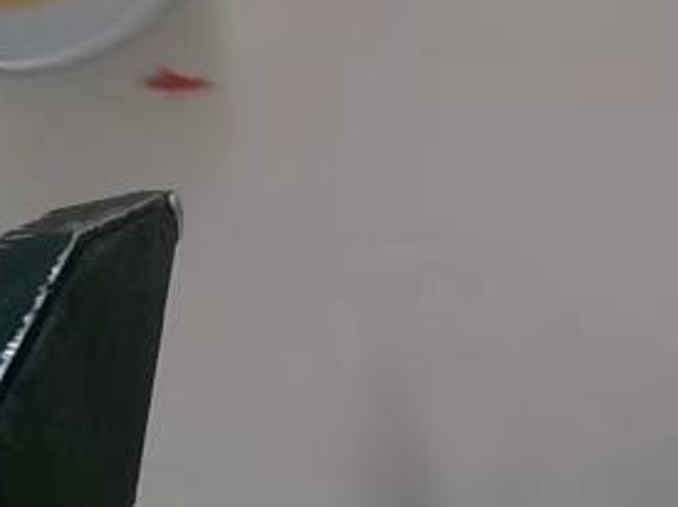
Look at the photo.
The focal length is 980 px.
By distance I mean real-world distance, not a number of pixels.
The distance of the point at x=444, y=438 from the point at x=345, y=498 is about 0.021 m.
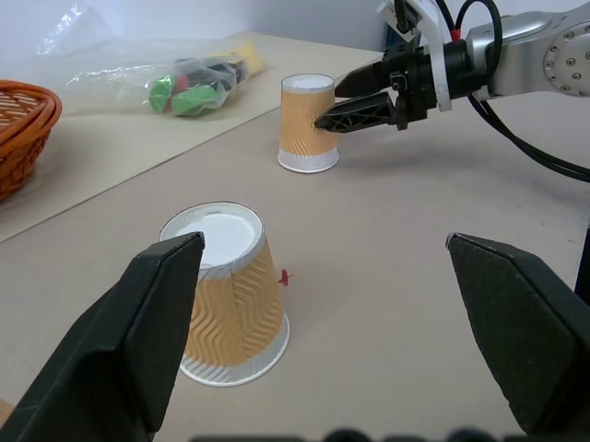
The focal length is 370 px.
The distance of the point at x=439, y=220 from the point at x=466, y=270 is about 0.229 m.
